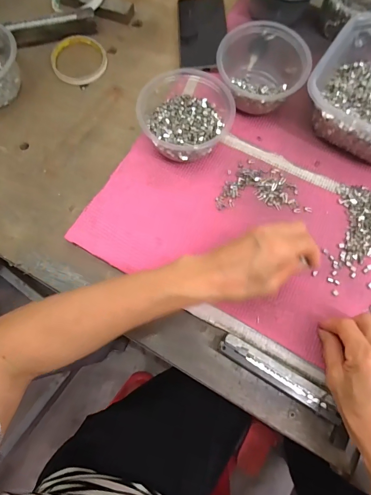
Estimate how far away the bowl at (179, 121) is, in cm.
41.7
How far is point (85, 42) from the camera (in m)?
0.485
